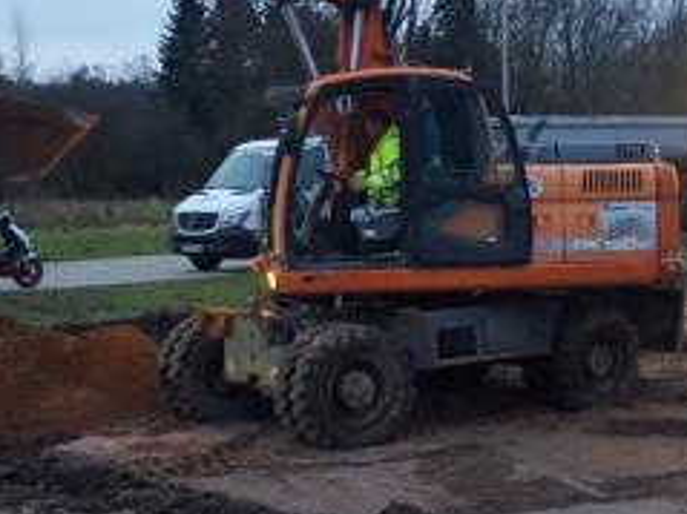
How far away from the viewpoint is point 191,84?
58.1 meters

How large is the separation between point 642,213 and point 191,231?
13305 mm

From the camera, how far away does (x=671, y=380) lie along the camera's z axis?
44.1 ft

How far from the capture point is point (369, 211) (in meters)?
10.6

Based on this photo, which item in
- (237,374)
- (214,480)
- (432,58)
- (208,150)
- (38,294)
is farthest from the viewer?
(208,150)

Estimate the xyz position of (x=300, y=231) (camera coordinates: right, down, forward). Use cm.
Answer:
(-30, -18, 1050)

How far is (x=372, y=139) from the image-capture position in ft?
36.1

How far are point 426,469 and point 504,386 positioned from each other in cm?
351

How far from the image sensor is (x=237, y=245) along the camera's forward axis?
2371 centimetres

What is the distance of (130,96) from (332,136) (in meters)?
52.5

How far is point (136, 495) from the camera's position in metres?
8.58

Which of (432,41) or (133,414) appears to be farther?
(432,41)

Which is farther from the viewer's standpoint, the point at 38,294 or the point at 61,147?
the point at 38,294

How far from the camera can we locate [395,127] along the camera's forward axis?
1049 centimetres

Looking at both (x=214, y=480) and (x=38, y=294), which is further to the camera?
(x=38, y=294)

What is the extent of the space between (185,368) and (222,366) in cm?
27

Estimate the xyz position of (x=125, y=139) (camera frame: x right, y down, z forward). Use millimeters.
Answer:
(-7967, -4336, 55440)

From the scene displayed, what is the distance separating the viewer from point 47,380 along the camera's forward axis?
12335 mm

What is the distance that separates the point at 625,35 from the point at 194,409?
159 feet

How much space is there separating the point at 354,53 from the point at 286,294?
2.72 metres

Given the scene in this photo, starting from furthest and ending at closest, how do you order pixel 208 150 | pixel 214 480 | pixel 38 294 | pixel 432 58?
pixel 208 150 → pixel 432 58 → pixel 38 294 → pixel 214 480

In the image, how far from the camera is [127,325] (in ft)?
49.6

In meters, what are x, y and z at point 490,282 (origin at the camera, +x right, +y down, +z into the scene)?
(1.06, 0.19, 10.80)
